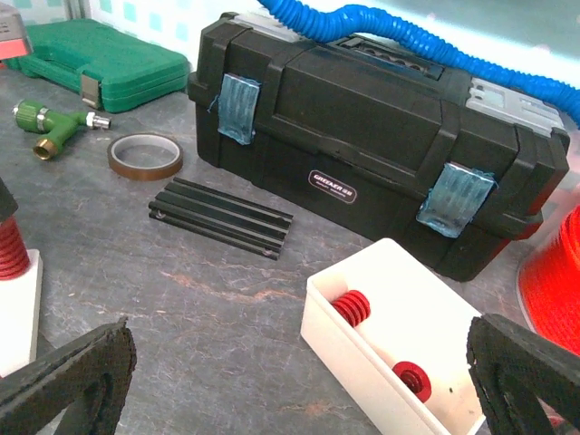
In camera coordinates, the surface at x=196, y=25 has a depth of 62.4 cm.
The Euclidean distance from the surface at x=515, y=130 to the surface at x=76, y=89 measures 58.8 cm.
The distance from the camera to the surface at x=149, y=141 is 50.3 cm.
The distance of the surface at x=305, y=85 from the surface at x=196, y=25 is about 37.4 cm.
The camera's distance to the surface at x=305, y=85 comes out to 36.5 cm.
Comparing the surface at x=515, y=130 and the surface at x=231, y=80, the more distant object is the surface at x=231, y=80.
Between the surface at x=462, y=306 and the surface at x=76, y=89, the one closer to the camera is the surface at x=462, y=306.
